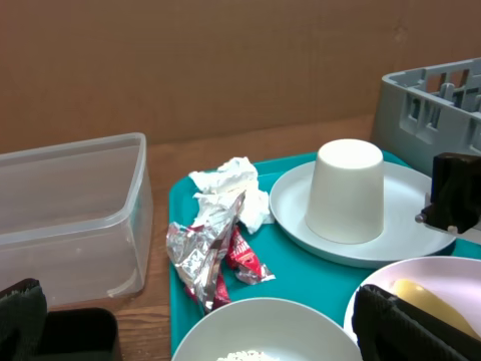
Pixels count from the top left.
Prompt: If I exchange the positions of the white cup and the silver foil wrapper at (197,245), which way does the white cup travel in this photo, right or left?
A: left B: right
Response: A

Prompt: After turning the image a quarter turn counterclockwise, would the silver foil wrapper sit above or below the white cup?
A: above B: below
Response: B

